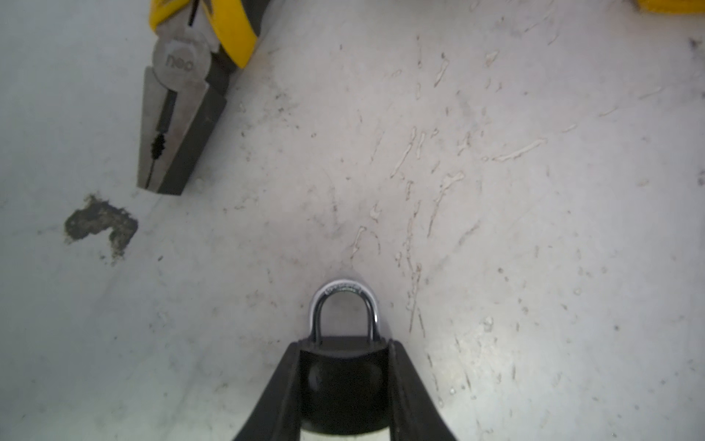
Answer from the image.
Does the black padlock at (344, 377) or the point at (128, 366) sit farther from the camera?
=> The point at (128, 366)
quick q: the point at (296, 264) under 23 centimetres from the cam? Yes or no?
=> Yes
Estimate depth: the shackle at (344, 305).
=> 9.8 centimetres
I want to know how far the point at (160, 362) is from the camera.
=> 10.3 centimetres
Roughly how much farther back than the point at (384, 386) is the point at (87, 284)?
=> 2.2 centimetres
